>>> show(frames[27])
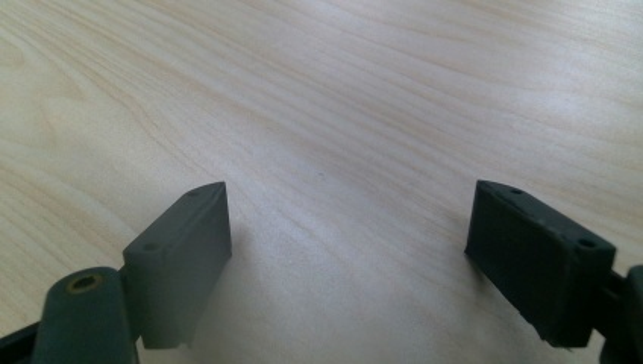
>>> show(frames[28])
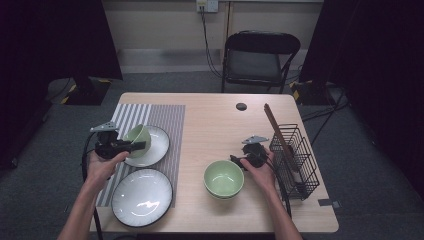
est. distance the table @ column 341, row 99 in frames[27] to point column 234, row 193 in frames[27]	57 millimetres
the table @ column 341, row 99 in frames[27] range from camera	133 millimetres
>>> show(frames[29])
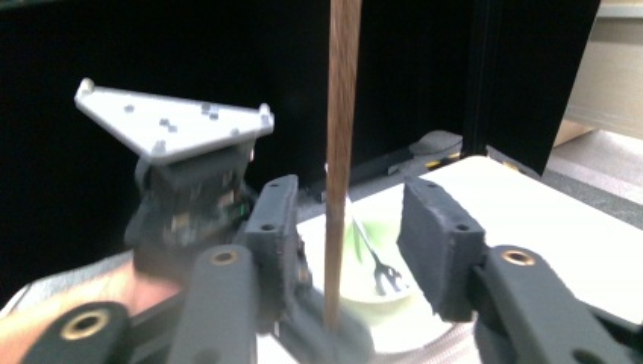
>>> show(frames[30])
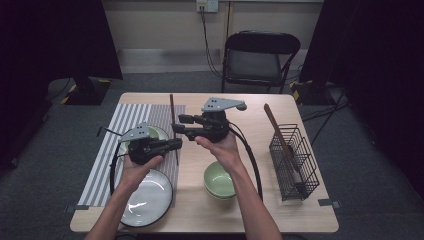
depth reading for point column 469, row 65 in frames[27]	142 millimetres
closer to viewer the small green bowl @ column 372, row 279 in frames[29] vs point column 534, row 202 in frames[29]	the small green bowl @ column 372, row 279 in frames[29]
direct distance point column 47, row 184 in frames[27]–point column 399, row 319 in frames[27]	126 millimetres
